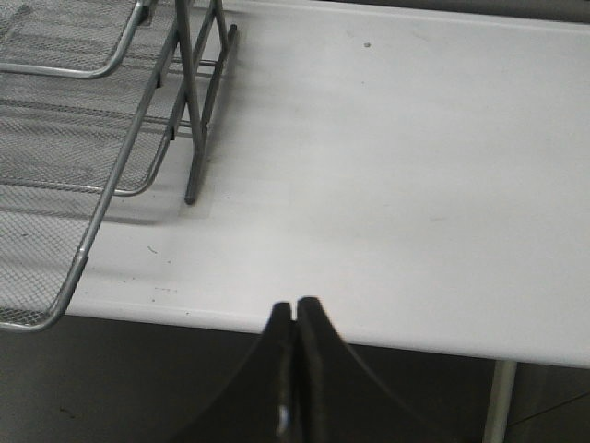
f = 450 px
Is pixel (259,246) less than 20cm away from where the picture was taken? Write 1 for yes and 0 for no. 0
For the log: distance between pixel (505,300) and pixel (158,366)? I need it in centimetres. 80.7cm
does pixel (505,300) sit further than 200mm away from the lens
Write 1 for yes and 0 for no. 1
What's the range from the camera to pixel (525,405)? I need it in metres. 0.850m
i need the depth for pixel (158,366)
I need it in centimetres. 99.7cm
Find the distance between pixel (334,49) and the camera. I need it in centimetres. 59.0cm
